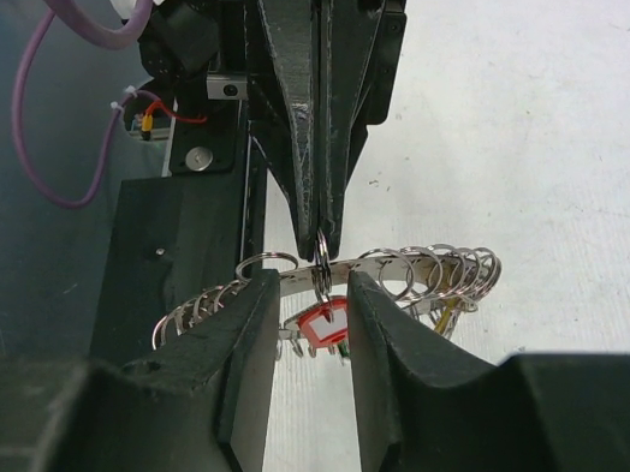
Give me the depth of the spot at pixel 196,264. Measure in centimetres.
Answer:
About 45.7 cm.
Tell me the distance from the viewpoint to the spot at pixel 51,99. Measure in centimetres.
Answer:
Estimated at 57.5 cm.
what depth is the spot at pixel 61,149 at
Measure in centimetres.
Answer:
54.1 cm, roughly.
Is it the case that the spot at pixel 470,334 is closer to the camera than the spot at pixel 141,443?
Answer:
Nope.
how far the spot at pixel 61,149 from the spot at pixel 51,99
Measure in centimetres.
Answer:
Somewhere around 8.3 cm.
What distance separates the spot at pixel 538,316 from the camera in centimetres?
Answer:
It's about 39.3 cm away.
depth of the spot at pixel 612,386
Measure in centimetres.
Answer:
Looks like 3.2 cm.
